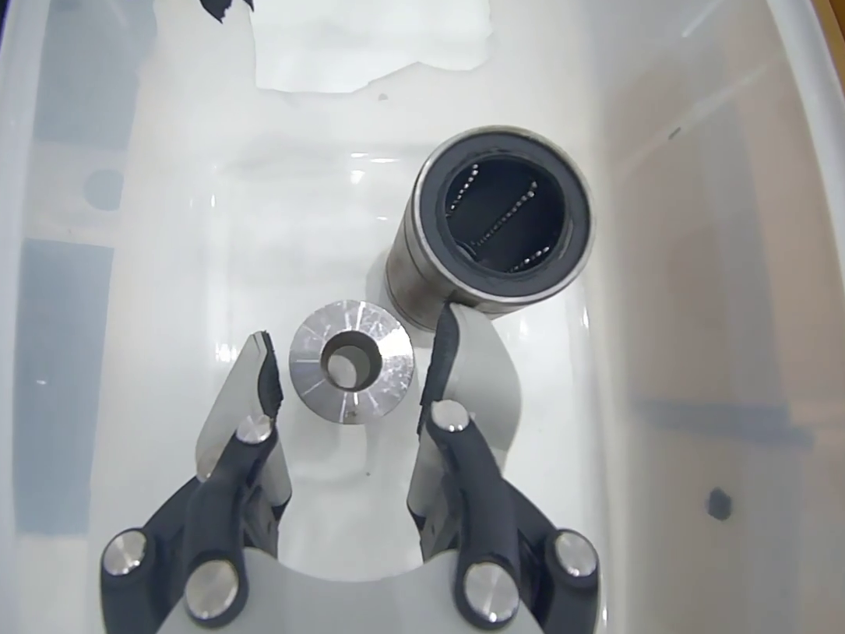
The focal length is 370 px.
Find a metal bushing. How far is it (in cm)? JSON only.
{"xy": [496, 230], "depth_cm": 12.1}
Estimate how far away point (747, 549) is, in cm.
9.9
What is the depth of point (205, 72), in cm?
12.7
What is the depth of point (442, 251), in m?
0.10
